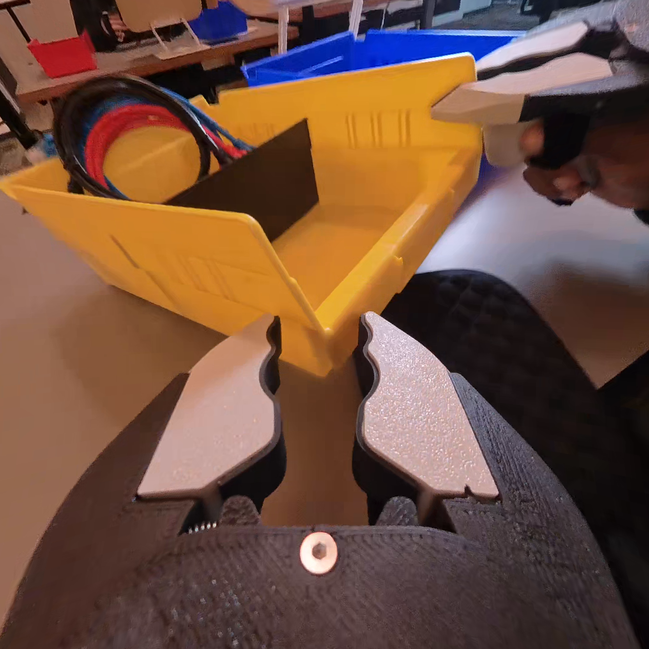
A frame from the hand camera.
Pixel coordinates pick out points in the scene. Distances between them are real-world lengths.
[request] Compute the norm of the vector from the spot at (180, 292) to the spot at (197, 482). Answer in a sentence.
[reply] As the crow flies, the spot at (180, 292) to the spot at (197, 482) is 152 millimetres.
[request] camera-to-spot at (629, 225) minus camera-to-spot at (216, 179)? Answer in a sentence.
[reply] Along the depth axis, the spot at (629, 225) lies beyond the spot at (216, 179) by 68 millimetres.
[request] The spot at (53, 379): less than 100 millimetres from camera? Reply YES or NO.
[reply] NO
